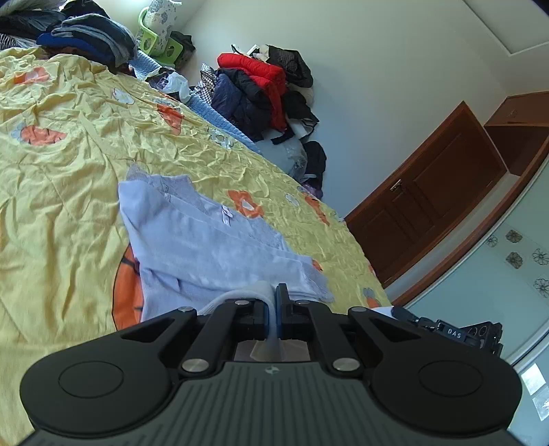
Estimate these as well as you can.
In camera coordinates, pixel <339, 136> has a depth of two hundred sixteen centimetres.
Relative to the camera, pixel <408, 244> is deeper than pixel <338, 234> by one hundred forty-six centimetres.
Of pixel <204, 36> and pixel <393, 348>, the shallower in depth is pixel <393, 348>.
